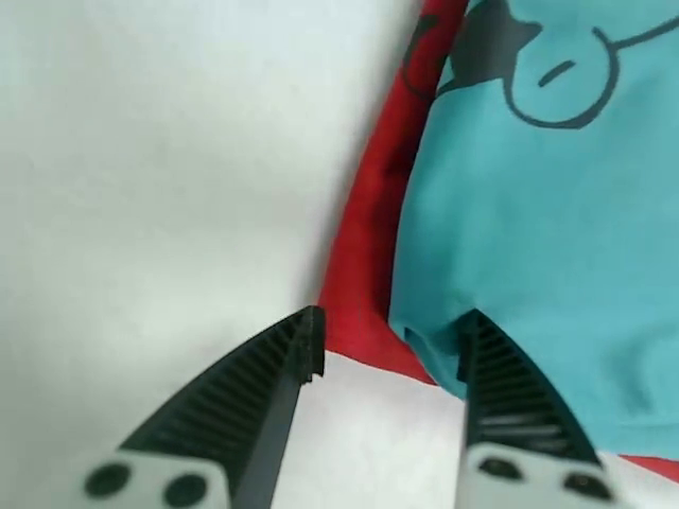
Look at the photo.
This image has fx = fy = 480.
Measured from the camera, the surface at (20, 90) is 15.4 centimetres away.
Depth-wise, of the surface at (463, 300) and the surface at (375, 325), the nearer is the surface at (463, 300).
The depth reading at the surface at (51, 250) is 16.1 centimetres.
